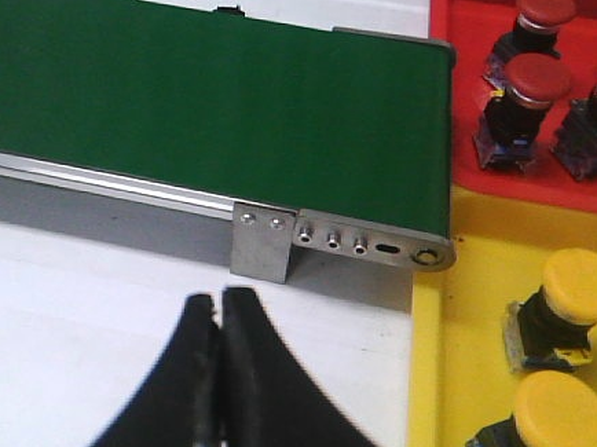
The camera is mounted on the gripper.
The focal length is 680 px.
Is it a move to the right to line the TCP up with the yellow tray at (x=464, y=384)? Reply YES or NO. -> YES
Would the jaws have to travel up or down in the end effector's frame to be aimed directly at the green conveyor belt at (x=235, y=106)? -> Down
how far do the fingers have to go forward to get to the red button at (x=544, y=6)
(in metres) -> Approximately 0.356 m
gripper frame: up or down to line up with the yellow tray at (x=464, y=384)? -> Down
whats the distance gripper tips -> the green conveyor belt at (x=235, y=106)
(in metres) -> Approximately 0.286 m
